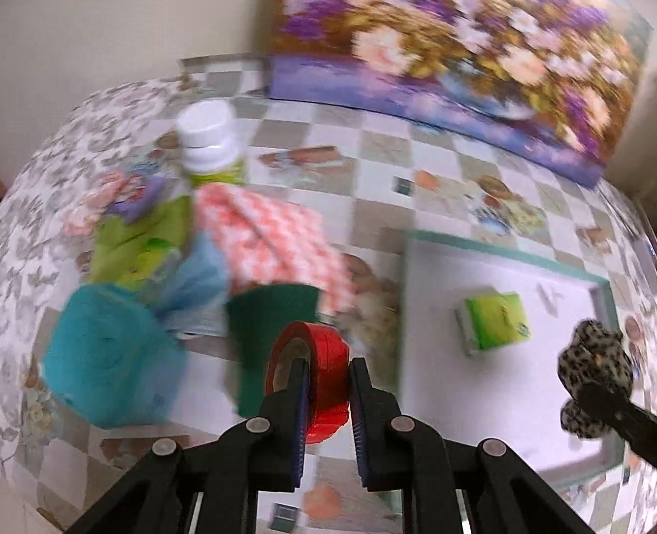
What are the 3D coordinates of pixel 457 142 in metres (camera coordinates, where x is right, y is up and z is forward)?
(0.187, 0.184, 0.386)

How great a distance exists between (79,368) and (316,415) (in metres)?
0.146

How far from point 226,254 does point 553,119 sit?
19.81 inches

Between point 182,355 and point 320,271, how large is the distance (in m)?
0.130

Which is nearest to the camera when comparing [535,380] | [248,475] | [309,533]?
[248,475]

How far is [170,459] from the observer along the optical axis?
0.057 metres

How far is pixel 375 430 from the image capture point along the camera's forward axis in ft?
0.244

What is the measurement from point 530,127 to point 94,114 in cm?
76.9

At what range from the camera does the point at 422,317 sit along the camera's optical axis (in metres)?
0.252

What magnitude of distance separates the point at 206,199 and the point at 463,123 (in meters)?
0.374

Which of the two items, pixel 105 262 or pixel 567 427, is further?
pixel 105 262

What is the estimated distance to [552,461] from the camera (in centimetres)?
18.9

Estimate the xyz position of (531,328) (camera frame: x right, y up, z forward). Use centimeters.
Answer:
(20.9, -5.9, 25.5)

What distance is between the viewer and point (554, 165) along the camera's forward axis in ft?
1.276

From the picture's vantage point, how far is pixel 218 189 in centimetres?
22.9

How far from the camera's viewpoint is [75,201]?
29.5 centimetres

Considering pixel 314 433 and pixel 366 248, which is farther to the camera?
pixel 366 248

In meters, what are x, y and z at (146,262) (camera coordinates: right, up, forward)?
(-0.154, 0.006, 0.223)

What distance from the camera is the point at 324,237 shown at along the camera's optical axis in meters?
0.287

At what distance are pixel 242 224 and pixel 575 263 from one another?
408 mm

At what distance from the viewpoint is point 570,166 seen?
0.380 m

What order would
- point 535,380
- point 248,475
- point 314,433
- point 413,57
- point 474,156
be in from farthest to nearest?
1. point 474,156
2. point 413,57
3. point 535,380
4. point 314,433
5. point 248,475

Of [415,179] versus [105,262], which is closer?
[105,262]
